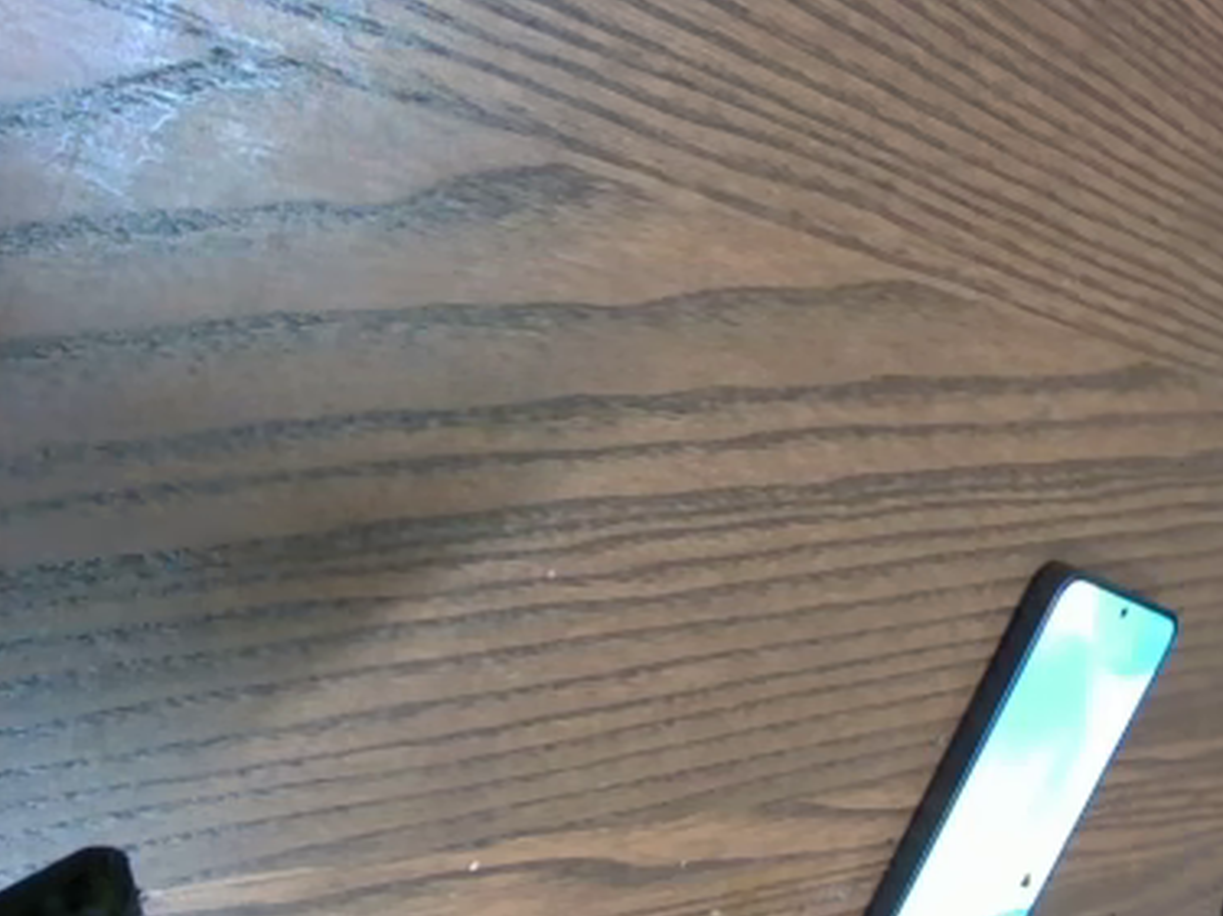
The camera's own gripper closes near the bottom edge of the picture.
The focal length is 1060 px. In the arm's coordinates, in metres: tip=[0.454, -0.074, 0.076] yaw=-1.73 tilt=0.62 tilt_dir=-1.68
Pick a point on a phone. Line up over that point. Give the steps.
Phone: at (1087, 643)
Spot straight below the gripper: (332, 570)
Error right in the picture ≈ 0.193 m
Error up in the picture ≈ -0.072 m
Picture right, in the arm's axes = (cos(yaw), sin(yaw)) = (cos(-1.73), sin(-1.73)) = (-0.159, -0.987)
Picture up, in the arm's axes = (-sin(yaw), cos(yaw)) = (0.987, -0.159)
Move = error right × picture right + error up × picture up = 0.193 × (-0.159, -0.987) + (-0.072) × (0.987, -0.159) = (-0.102, -0.179) m
Goal = tip + move = (0.454, -0.074) + (-0.102, -0.179) = (0.352, -0.253) m
Distance to move = √((-0.102)² + (-0.179)²) = 0.206 m
Lined up before moving (within 0.02 m)? 0.206 ≥ 0.02, so no
